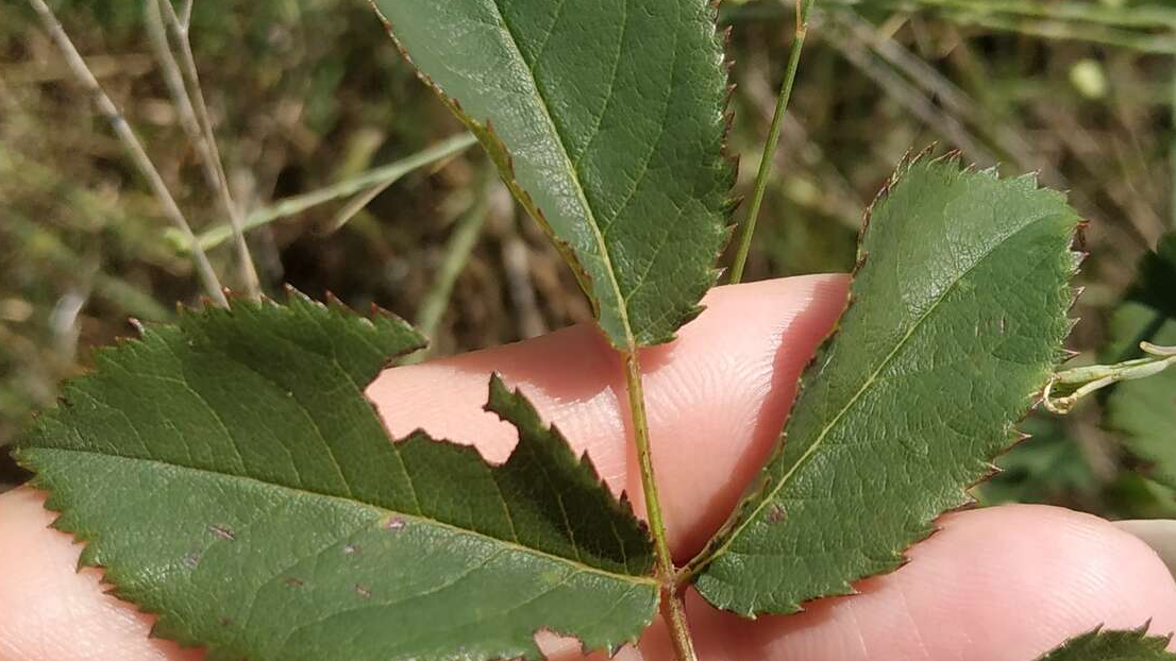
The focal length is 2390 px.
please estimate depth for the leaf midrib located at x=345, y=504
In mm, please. That's 180mm.
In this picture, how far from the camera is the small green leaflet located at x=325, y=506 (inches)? 7.1in.
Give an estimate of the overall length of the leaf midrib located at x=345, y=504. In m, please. Roughly 0.048m at its longest.
